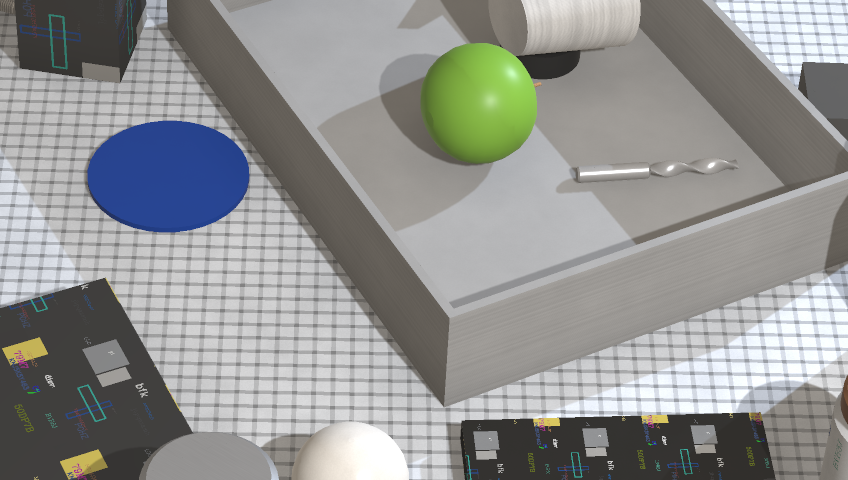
- viewer distance to the coaster near (x=168, y=176): 1.78 m.
- point-to-point distance pixel (x=484, y=139)–pixel (x=445, y=93): 0.04 m.
- pixel (x=674, y=124) depth (from camera): 1.84 m.
- pixel (x=445, y=93) depth estimate: 1.76 m.
- pixel (x=698, y=212) to the coaster near (x=168, y=176) dist: 0.34 m.
